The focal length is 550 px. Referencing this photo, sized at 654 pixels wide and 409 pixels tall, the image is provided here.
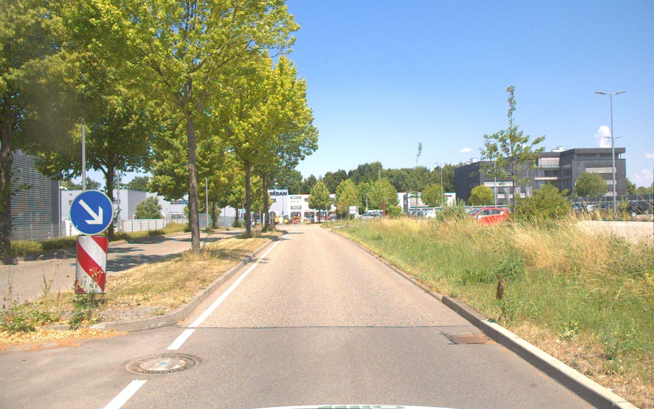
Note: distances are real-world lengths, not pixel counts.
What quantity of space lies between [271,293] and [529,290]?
447 centimetres

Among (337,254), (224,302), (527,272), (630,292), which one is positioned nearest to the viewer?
(630,292)

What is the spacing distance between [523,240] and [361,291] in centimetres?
396

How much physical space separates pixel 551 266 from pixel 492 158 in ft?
22.5

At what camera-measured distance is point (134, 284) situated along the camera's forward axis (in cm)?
1040

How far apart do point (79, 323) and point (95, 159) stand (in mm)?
20842

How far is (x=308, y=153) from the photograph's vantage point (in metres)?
41.3

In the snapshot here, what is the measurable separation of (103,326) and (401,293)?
5.12 meters

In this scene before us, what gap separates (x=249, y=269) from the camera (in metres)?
14.4

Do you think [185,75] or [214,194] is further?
[214,194]

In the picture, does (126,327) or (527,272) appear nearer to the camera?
(126,327)

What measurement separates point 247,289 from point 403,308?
11.3ft

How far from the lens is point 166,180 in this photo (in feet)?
136

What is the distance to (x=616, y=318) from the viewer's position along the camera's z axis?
244 inches

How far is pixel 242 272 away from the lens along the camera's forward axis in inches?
532

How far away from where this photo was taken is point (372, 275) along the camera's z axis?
12855 mm

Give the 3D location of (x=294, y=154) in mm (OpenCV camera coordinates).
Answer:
(-2735, -3213, 39950)

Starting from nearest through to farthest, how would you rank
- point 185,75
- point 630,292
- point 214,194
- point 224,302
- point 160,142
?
point 630,292 < point 224,302 < point 185,75 < point 160,142 < point 214,194

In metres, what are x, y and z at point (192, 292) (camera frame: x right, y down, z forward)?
(-2.35, 1.47, 9.27)

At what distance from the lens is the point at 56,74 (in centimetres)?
1529

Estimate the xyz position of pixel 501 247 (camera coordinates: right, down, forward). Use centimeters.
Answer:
(379, 99, 1236)

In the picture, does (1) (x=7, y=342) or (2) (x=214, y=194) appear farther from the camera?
(2) (x=214, y=194)

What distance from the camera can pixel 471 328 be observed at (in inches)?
274
